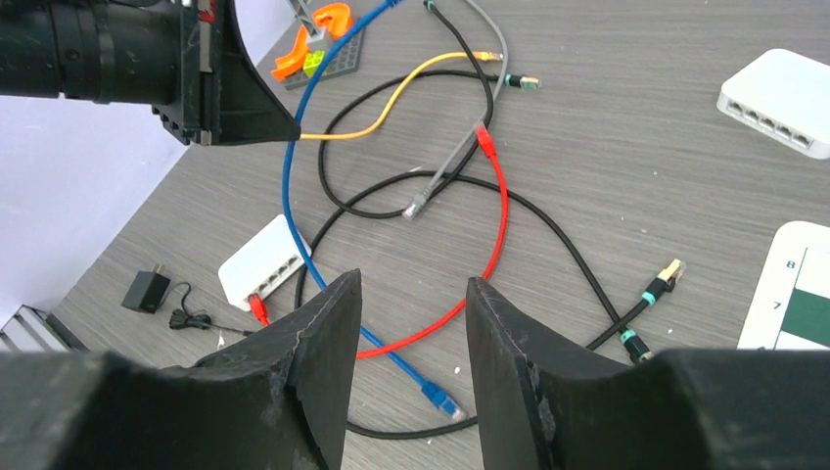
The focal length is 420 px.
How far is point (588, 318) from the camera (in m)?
0.35
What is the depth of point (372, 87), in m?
0.61
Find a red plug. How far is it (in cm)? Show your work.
Position in the image: (483, 136)
Edge pixels: (477, 126), (493, 158)
Span in pixels = √((493 - 477)² + (158 - 126)²) = 36 px
Physical span ≈ 3.9 cm
Distance = focal length × physical span / span in pixels = 420 × 3.9 / 36 = 45.5 cm
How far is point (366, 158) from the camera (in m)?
0.54
